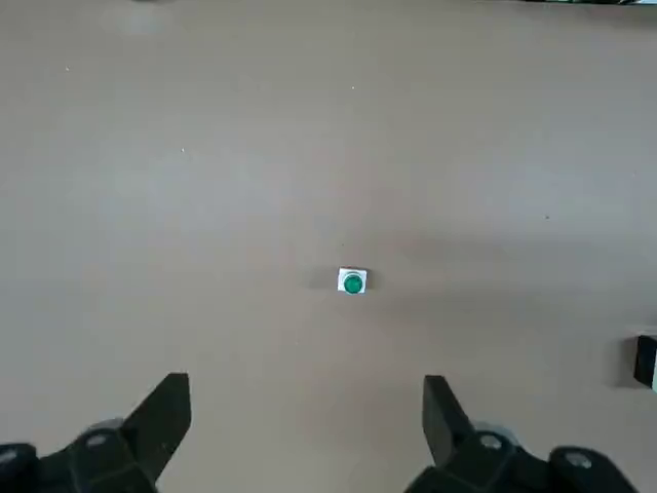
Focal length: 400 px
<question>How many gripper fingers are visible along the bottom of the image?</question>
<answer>Two gripper fingers are visible.</answer>
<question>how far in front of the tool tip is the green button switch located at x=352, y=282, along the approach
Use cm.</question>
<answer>37.0 cm</answer>
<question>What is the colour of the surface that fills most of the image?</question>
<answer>The surface is a greyish beige.</answer>
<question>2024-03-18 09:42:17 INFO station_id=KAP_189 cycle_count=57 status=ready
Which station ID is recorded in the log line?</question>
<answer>KAP_189</answer>
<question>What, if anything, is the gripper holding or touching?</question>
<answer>The gripper is not holding or touching any object.</answer>
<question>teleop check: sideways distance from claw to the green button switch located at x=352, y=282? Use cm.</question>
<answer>3.1 cm right</answer>
